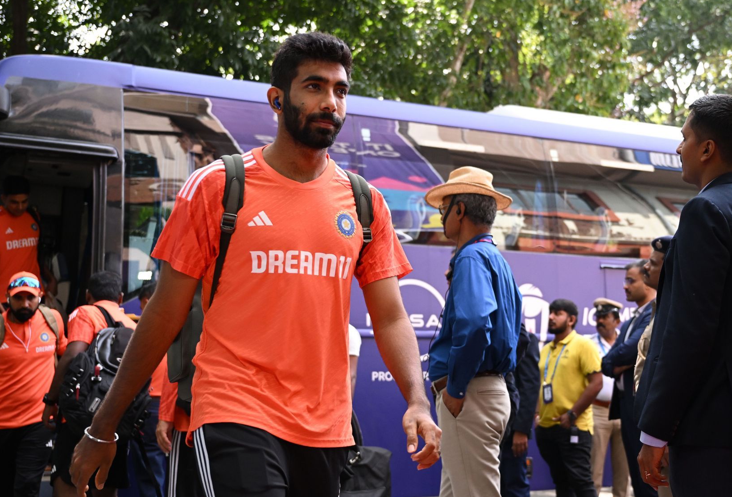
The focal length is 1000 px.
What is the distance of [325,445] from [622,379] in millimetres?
3959

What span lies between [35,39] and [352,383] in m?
8.95

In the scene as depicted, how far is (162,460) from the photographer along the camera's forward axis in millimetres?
6710

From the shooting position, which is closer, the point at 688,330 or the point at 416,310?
the point at 688,330

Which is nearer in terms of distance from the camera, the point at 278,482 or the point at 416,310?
the point at 278,482

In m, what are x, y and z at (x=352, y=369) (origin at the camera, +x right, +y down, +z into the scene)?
(-0.09, 0.82, 6.80)

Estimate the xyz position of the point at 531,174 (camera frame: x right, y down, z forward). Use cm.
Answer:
(155, -70, 945)

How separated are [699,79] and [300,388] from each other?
2406 cm

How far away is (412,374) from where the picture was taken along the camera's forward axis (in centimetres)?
319

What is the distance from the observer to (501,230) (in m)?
9.11

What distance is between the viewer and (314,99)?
10.3 ft

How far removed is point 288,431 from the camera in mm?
2887

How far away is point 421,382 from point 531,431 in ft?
13.3

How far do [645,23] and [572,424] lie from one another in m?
16.9

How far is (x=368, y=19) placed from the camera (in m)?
14.8

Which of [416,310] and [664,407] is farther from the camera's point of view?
[416,310]

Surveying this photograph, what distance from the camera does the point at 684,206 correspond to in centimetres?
348

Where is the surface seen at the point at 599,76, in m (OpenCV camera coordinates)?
(4.05, -2.99, 17.44)

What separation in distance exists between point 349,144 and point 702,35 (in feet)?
53.4

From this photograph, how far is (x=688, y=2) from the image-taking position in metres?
22.0

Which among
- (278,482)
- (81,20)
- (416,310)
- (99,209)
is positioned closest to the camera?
(278,482)

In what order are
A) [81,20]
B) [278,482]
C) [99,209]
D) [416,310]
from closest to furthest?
1. [278,482]
2. [99,209]
3. [416,310]
4. [81,20]

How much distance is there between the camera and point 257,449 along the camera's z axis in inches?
111
